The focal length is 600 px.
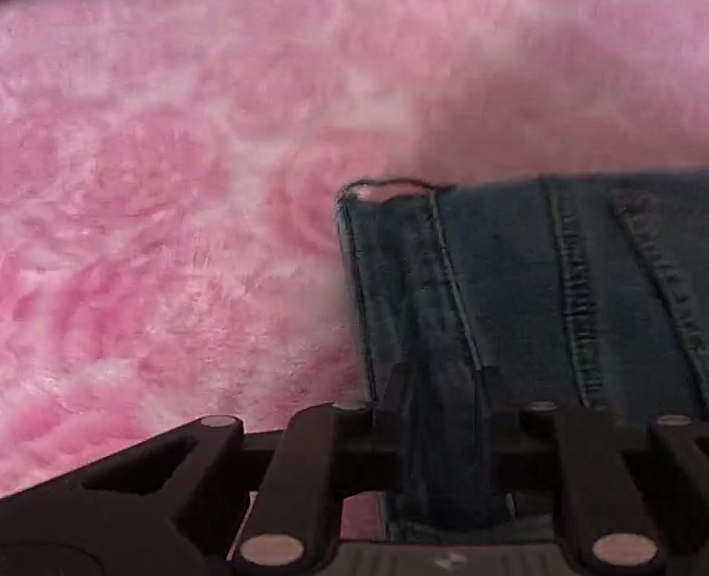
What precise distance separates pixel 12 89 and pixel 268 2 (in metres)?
0.243

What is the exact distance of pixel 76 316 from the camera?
262 mm

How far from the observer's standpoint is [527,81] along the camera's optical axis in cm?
41.9

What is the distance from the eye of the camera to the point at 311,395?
236 mm

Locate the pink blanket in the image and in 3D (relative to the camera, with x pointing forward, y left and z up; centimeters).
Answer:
[97, 200], at (32.0, 14.8, 4.6)

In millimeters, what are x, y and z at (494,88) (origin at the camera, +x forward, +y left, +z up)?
(410, -99, 144)

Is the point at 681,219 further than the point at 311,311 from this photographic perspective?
No

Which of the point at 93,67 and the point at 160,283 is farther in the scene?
the point at 93,67

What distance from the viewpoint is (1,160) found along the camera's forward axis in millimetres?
350

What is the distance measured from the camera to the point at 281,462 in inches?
3.33

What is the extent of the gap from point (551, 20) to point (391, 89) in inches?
8.32

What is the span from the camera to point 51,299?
268mm

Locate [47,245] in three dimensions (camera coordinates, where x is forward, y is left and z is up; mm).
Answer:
(295, 166, 19)

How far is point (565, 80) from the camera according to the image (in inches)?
16.66

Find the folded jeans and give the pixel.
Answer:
[622, 297]

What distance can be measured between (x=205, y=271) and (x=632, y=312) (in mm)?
190

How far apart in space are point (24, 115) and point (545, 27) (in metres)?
0.443

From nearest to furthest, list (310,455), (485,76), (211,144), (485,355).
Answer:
(310,455) → (485,355) → (211,144) → (485,76)

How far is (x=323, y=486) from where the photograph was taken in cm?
7.8
